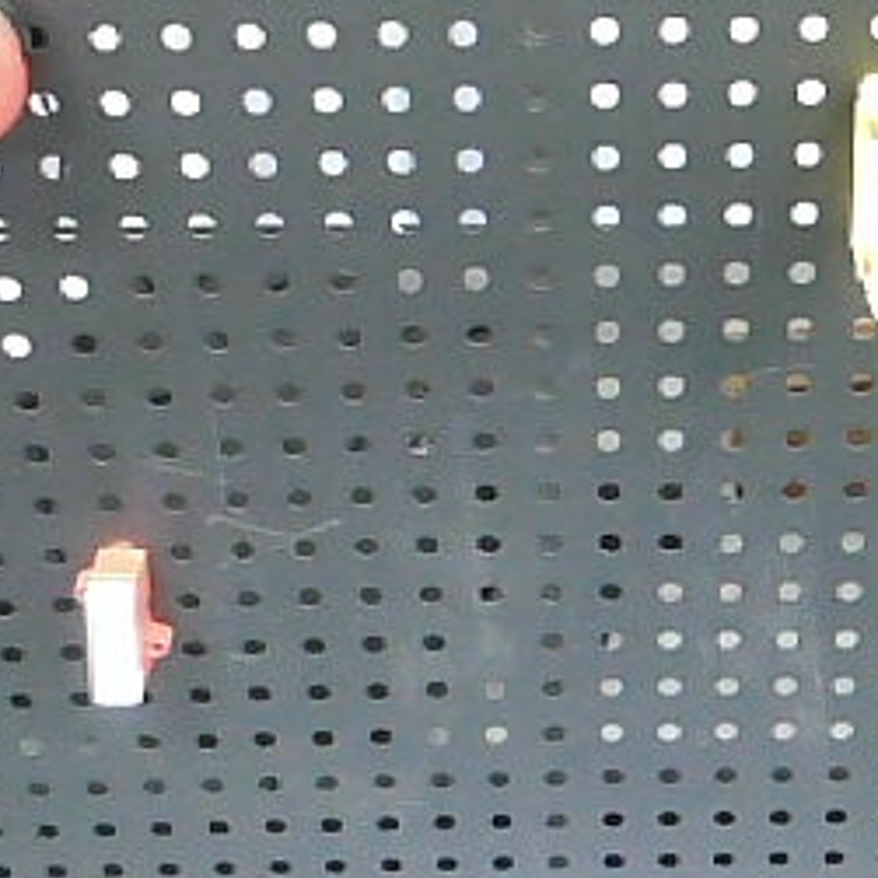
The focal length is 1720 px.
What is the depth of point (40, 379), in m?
0.42
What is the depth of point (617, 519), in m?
0.45
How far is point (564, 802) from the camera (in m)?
0.49
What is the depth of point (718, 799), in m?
0.49
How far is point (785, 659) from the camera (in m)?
0.46
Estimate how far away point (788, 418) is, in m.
0.43
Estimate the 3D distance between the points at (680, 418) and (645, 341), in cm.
2.3
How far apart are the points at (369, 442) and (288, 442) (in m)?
0.02
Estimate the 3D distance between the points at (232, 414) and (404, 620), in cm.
7.5
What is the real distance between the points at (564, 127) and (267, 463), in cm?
11.9
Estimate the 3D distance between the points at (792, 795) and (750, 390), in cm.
13.3
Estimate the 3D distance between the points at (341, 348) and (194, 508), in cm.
6.1
